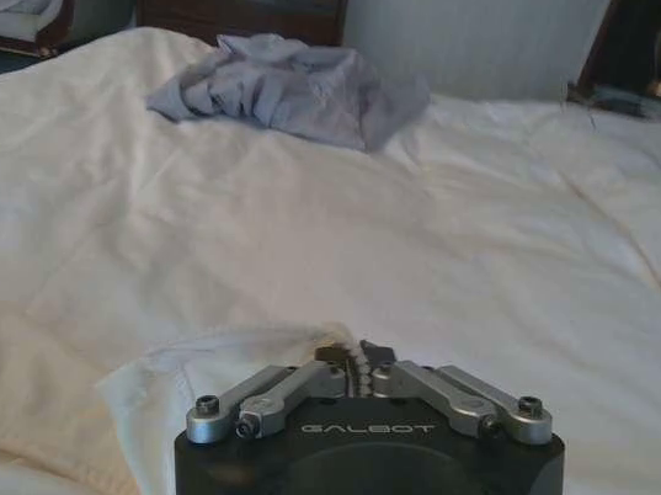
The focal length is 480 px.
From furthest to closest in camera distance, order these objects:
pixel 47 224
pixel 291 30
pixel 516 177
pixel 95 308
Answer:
pixel 291 30
pixel 516 177
pixel 47 224
pixel 95 308

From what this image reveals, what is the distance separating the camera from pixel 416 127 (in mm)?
1016

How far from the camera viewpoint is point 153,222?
1.653 ft

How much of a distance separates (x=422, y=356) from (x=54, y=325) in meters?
0.289

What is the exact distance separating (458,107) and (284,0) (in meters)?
1.705

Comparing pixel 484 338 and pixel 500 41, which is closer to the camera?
pixel 484 338

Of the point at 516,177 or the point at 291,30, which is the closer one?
the point at 516,177

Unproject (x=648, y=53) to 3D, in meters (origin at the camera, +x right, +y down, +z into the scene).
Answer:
(1.866, -1.141, 2.808)

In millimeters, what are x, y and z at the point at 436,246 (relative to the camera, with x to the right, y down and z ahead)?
(122, -1, 556)

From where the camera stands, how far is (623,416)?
0.373 metres

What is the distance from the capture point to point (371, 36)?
308.3cm

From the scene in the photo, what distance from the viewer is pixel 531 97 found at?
3.205m

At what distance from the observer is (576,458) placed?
0.333 metres

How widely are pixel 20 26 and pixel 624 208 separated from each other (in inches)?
114.54

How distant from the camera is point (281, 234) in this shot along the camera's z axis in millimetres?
522

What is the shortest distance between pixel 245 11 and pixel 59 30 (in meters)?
0.967

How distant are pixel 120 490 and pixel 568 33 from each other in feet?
11.518

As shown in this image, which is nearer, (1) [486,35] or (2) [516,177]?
(2) [516,177]

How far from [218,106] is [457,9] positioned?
8.802 ft

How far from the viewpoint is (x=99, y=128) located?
70.0 cm

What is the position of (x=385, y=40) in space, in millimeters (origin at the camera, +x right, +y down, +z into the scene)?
(357, -1338, 3091)

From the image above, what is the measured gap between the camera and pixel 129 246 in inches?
18.02

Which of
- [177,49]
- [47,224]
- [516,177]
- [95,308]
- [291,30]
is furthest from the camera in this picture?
[291,30]
